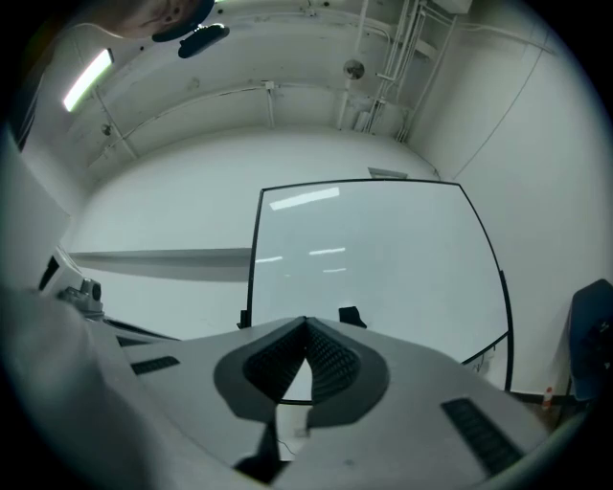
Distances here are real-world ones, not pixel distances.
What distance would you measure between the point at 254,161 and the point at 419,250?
129.3 centimetres

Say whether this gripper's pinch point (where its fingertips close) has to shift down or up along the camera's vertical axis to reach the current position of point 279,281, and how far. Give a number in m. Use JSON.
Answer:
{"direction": "down", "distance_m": 0.081}

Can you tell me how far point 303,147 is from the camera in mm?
1211

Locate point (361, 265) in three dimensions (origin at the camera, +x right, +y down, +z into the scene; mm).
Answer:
(191, 76, 496)

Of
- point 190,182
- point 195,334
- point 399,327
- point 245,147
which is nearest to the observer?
point 399,327

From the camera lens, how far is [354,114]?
1.356 m

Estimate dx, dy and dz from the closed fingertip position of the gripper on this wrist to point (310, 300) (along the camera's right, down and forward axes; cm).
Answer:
(1.7, 13.7, 35.8)

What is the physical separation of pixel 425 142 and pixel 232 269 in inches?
94.87

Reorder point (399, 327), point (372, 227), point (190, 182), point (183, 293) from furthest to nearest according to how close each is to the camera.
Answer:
1. point (190, 182)
2. point (183, 293)
3. point (372, 227)
4. point (399, 327)

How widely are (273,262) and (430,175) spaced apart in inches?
73.34

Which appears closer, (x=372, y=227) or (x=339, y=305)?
(x=339, y=305)

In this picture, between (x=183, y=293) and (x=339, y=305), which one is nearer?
(x=339, y=305)

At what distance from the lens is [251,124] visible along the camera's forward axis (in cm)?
138.2

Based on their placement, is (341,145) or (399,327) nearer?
(399,327)

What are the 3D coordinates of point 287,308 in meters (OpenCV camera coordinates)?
(-0.068, 0.217, 0.461)

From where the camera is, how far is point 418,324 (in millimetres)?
386

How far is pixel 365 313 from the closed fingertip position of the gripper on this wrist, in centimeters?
41.5

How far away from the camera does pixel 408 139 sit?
148.8 centimetres

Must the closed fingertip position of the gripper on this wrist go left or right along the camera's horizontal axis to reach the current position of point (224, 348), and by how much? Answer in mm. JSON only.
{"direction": "left", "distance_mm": 40}

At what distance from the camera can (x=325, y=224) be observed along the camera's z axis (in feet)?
1.897

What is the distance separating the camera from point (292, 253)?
1.775ft

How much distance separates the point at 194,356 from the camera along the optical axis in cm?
5.1

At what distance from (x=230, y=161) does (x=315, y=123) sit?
3.755ft

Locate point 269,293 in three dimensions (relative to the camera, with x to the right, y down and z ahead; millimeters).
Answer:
(-135, 174, 487)

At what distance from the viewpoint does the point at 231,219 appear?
816mm

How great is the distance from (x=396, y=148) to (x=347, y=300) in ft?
6.261

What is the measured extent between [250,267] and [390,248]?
0.541 metres
